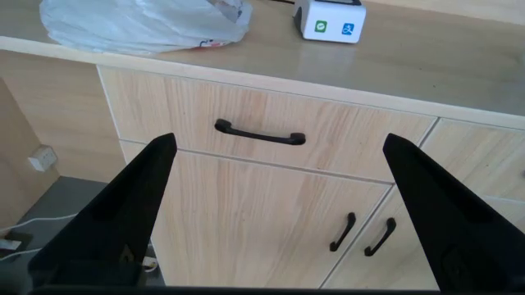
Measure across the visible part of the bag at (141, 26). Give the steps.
True size ≈ 24.1 cm
Opposite edges: (44, 26), (248, 26)
Size in pixels = 248 − 44 = 204 px
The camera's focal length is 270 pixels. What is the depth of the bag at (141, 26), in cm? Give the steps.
Distance from the camera = focal length × true size ÷ size in pixels = 270 × 24.1 ÷ 204 = 31.9 cm
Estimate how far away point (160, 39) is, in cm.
30.2
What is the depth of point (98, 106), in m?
1.01
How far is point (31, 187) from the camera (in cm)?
119.0
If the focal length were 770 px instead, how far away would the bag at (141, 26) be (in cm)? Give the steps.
Distance from the camera = focal length × true size ÷ size in pixels = 770 × 24.1 ÷ 204 = 91.0 cm
